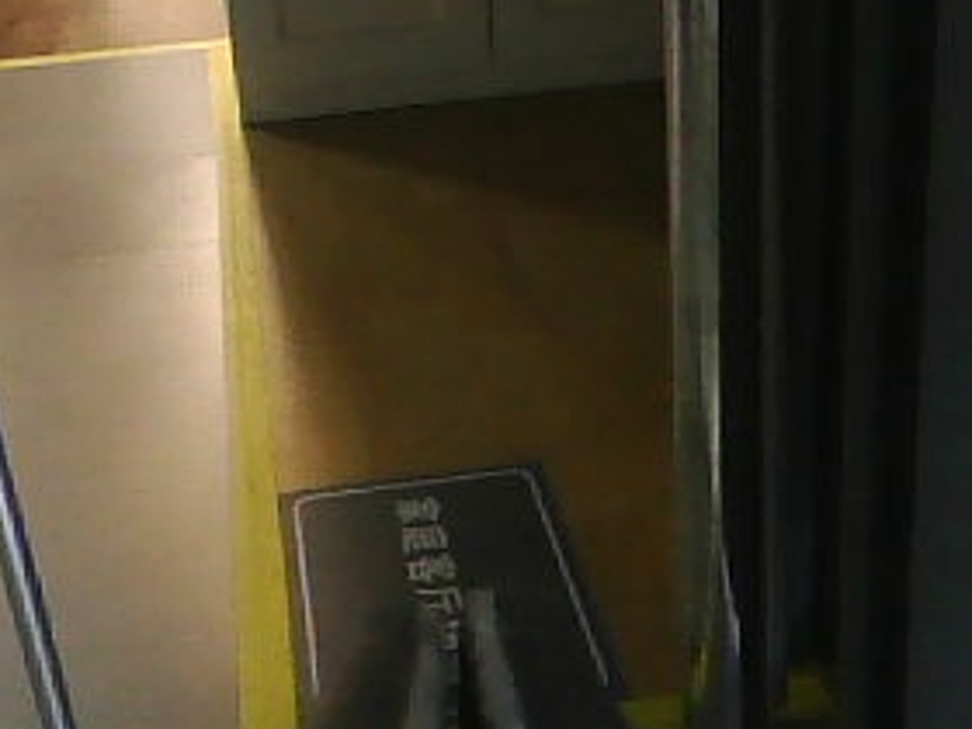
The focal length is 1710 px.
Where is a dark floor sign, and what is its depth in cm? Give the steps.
Pixel: (383, 546)
Edge pixels: (295, 601), (579, 580)
Size in the image = sqrt((579 - 295)^2 + (601 - 580)^2) = 285 px
Physical size: about 28.9 cm
Distance from the camera = focal length * physical size / size in the image = 1710 * 28.9 / 285 = 173.4 cm
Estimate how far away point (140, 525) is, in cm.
189.6
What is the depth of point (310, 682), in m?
1.619
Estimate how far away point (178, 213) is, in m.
2.750
